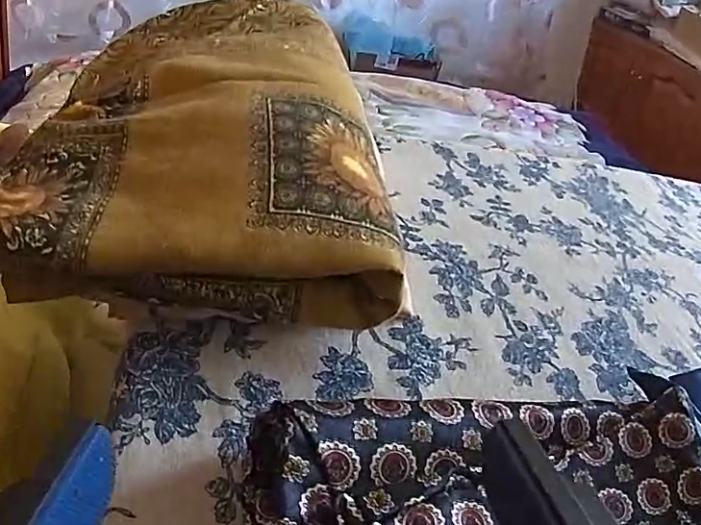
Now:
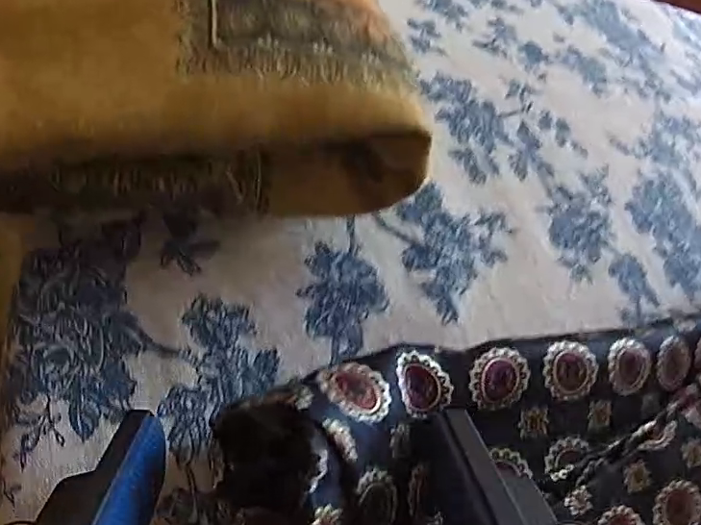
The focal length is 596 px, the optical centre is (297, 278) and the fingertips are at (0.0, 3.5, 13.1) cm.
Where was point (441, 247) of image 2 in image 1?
[417, 356]
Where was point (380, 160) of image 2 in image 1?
[372, 291]
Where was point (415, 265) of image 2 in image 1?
[396, 366]
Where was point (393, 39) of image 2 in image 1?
[387, 213]
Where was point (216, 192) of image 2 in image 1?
[265, 304]
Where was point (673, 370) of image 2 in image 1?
[574, 429]
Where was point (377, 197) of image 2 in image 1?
[371, 317]
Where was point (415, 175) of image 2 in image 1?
[396, 303]
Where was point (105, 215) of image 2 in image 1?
[191, 313]
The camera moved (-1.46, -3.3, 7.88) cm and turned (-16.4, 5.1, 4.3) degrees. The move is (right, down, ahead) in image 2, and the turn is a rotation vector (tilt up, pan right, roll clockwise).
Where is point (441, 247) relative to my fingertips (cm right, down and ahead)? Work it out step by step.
Same point in image 1: (417, 356)
Lens distortion: small
Without the rotation = (417, 356) rotated by (16.4, -5.1, -4.3) degrees = (362, 177)
Disparity in x = 362 - 441 = -79 px
Pixels from centre = 362 - 297 = 65 px
Depth = (focal length * move right - pixels from centre * move ahead) / disparity = (596 * (-1.46) - 65 * 7.88) / (-79) = (-870.16 - 512.2) / (-79) = -1382.36 / (-79) = 17.5 cm
Right of the camera = (x - centre x) * depth / focal length = (441 - 297) * 17.5 / 596 = 4.2 cm
Down from the camera = (y - centre y) * depth / focal length = (247 - 278) * 17.5 / 596 = -0.9 cm
Offset = (right, down, depth) - fingertips = (4.2, -0.9, 17.5) - (0.0, 3.5, 13.1) = (4.2, -4.4, 4.4) cm
Would the fingertips close on that exact spot? no
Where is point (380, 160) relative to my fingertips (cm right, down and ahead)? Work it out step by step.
Same point in image 1: (372, 291)
Lens distortion: small
Without the rotation = (372, 291) rotated by (16.4, -5.1, -4.3) degrees = (314, 113)
Disparity in x = 314 - 380 = -66 px
Pixels from centre = 314 - 297 = 17 px
Depth = (focal length * move right - pixels from centre * move ahead) / disparity = (596 * (-1.46) - 17 * 7.88) / (-66) = (-870.16 - 133.96) / (-66) = -1004.12 / (-66) = 15.2 cm
Right of the camera = (x - centre x) * depth / focal length = (380 - 297) * 15.2 / 596 = 2.1 cm
Down from the camera = (y - centre y) * depth / focal length = (160 - 278) * 15.2 / 596 = -3.0 cm
Offset = (right, down, depth) - fingertips = (2.1, -3.0, 15.2) - (0.0, 3.5, 13.1) = (2.1, -6.5, 2.1) cm
Would the fingertips close on that exact spot? no
